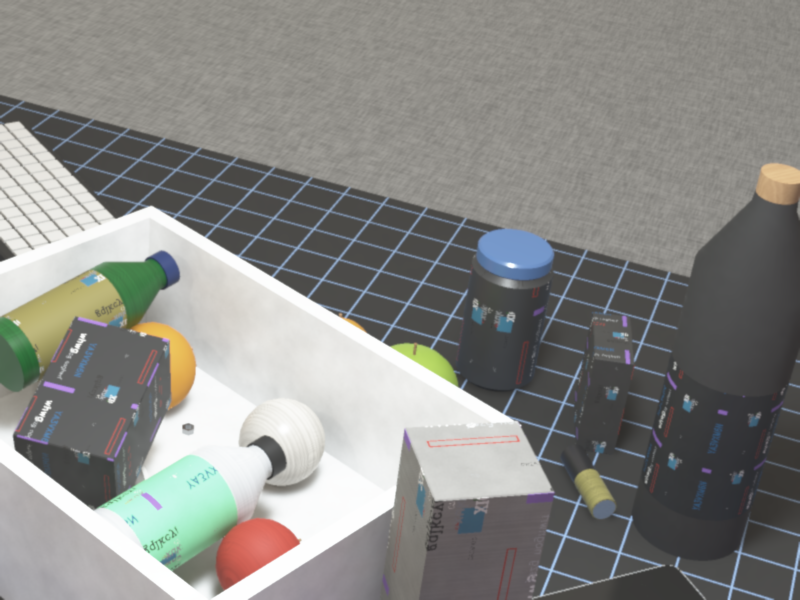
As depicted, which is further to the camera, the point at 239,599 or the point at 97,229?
the point at 97,229

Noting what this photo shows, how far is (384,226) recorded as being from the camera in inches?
61.69

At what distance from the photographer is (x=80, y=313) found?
117.7cm

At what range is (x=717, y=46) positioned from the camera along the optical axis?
388.8 centimetres

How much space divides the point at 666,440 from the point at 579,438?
13.8cm

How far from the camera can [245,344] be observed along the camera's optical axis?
125.6 centimetres

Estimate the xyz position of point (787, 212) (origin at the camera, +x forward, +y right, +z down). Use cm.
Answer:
(105.0, 26.5, -6.0)

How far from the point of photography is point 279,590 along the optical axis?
937 millimetres

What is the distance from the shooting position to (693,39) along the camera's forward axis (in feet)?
12.828

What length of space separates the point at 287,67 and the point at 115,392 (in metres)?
2.461

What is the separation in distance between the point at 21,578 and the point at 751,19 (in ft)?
11.184

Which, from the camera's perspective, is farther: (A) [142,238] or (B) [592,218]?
(B) [592,218]

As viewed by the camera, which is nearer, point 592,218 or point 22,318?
point 22,318

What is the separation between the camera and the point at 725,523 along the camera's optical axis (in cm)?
116.0

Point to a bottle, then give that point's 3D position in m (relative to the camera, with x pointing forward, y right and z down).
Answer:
(725, 378), at (1.090, 0.231, 0.056)

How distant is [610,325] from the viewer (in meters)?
1.276

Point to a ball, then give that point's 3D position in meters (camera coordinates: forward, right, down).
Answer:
[290,435], at (1.152, -0.082, 0.102)

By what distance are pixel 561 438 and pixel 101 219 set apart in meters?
0.502

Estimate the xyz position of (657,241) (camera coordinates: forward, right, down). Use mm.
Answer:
(2966, 497, -113)
